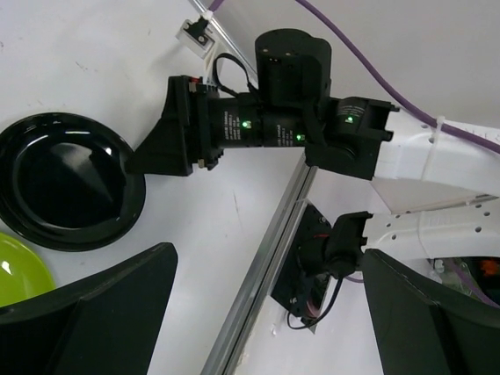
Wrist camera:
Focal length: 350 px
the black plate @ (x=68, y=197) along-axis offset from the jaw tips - 0.16 m
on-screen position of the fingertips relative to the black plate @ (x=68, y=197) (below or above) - below
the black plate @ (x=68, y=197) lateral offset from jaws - left 0.22 m
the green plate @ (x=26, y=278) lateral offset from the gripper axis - left 0.23 m
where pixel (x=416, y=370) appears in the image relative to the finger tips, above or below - below
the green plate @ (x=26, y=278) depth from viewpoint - 0.32 m
